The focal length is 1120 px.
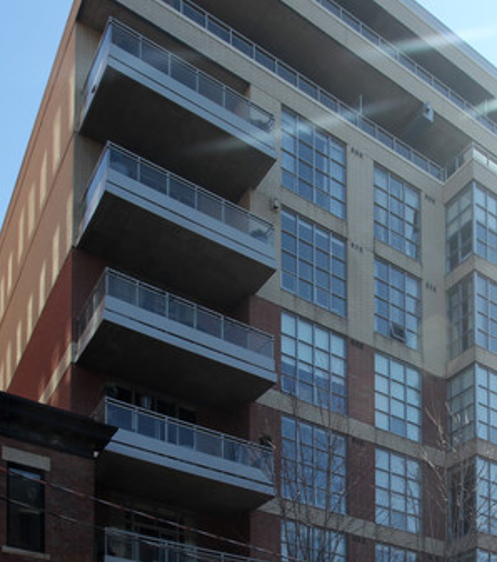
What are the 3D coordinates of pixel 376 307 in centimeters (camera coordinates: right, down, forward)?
(486, 101, 4256)

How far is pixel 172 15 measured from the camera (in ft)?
124

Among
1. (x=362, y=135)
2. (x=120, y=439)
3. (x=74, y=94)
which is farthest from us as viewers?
(x=362, y=135)

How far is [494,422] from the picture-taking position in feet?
142

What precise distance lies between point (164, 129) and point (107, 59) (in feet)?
11.5

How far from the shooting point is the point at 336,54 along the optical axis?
145ft

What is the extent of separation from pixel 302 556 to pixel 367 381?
26.9 ft

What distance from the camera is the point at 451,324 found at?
45.0 metres

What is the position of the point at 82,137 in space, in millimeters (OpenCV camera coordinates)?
(-5223, -4519, 36578)

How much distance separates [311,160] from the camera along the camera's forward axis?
41.6 m

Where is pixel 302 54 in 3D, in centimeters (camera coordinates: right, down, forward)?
(214, -877, 4419)

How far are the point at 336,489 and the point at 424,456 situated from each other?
17.9 ft

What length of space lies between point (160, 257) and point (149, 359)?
11.7 feet

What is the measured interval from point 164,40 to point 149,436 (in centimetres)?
1386

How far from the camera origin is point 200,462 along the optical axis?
32.3 m

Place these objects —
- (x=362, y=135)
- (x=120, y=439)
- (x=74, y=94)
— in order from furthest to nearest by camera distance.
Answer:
(x=362, y=135), (x=74, y=94), (x=120, y=439)

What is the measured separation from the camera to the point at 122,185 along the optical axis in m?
32.6

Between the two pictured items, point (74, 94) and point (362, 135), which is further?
point (362, 135)

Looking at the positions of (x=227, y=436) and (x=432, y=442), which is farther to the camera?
(x=432, y=442)

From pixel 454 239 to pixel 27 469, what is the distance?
962 inches

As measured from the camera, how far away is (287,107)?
41181 mm

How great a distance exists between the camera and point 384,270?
143ft

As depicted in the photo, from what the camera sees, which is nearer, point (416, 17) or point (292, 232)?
point (292, 232)
